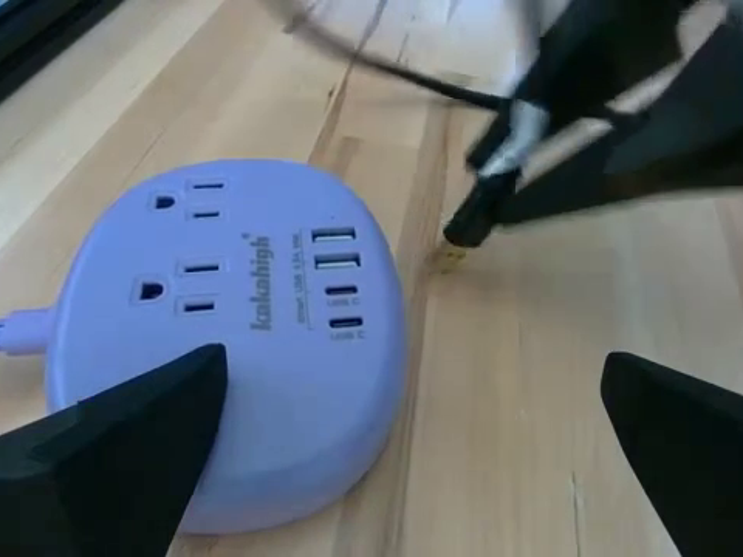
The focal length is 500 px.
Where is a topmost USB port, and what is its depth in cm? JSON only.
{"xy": [324, 234], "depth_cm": 14.4}
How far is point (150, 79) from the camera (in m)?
0.241
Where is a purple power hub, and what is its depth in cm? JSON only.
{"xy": [234, 256], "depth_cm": 13.5}
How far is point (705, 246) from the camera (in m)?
0.194
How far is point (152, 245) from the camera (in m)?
0.136
